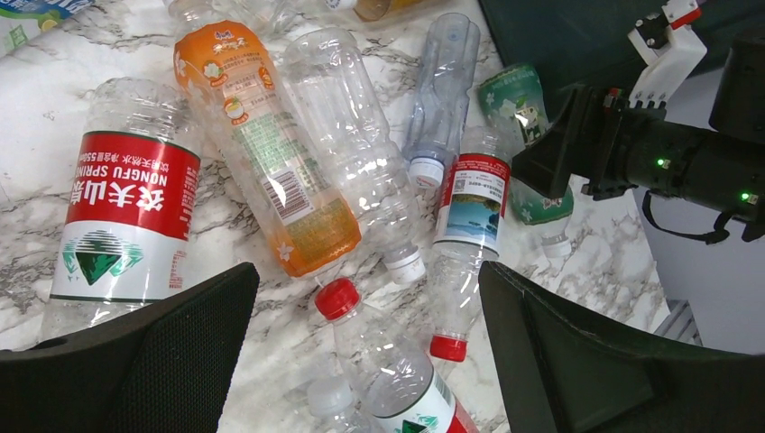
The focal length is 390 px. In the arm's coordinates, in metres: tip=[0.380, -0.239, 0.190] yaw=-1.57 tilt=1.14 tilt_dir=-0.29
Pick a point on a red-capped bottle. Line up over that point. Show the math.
Red-capped bottle: at (388, 370)
Where the gripper would land: (250, 282)
Gap right in the image ~ 0.099 m
Gap up in the image ~ -0.067 m
Image right, in the arm's axes = (cos(yaw), sin(yaw)) = (cos(-1.57), sin(-1.57)) = (0.001, -1.000)
Image up, in the arm's axes = (-sin(yaw), cos(yaw)) = (1.000, 0.001)
Move = gap right * image right + gap up * image up = 0.099 * (0.001, -1.000) + (-0.067) * (1.000, 0.001) = (-0.067, -0.099) m
Target = tip + move = (0.380, -0.239) + (-0.067, -0.099) = (0.313, -0.338) m
Distance to move = sqrt((-0.067)**2 + (-0.099)**2) = 0.120 m
Lined up before the move (within 0.02 m)? 0.120 >= 0.02, so no
